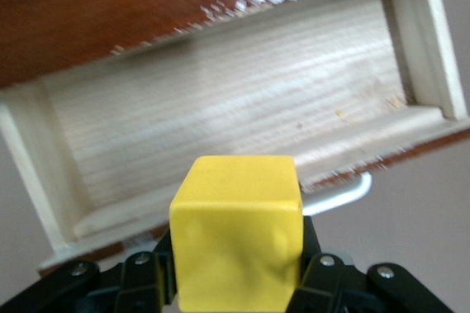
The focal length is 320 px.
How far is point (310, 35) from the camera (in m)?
0.277
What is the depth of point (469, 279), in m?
0.447
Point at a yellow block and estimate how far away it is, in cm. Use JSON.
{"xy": [235, 215], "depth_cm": 12.3}
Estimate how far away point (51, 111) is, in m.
0.260
